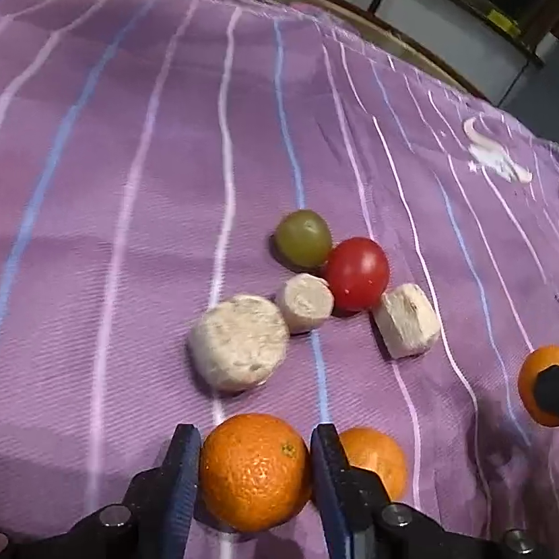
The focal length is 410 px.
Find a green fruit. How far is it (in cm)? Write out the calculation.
Pixel: (304, 240)
Opposite edges: (283, 218), (325, 260)
Size in the image = √((325 − 283)² + (260 − 218)²) = 59 px
Real size ≈ 2.7 cm
Distance = focal length × real size / size in the image = 410 × 2.7 / 59 = 18.8 cm
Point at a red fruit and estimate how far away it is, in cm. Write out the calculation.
Pixel: (357, 268)
Opposite edges: (345, 240), (370, 307)
Size in the image = √((370 − 345)² + (307 − 240)²) = 72 px
Real size ≈ 3.2 cm
Distance = focal length × real size / size in the image = 410 × 3.2 / 72 = 18.2 cm
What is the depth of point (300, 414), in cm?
15.8
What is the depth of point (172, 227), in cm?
17.6
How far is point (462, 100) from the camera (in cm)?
44.0
